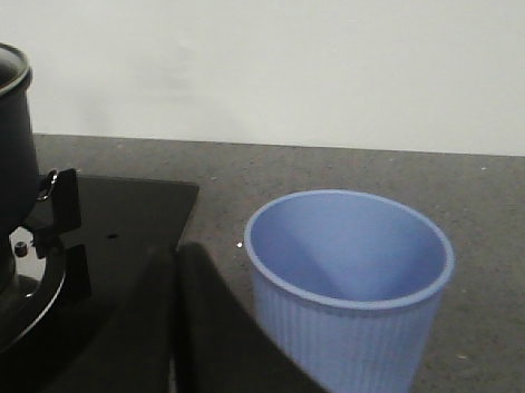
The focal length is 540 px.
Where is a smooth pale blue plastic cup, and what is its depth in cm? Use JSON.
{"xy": [352, 268], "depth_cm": 26.8}
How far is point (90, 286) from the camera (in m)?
0.365
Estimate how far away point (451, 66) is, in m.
0.506
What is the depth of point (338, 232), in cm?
26.9
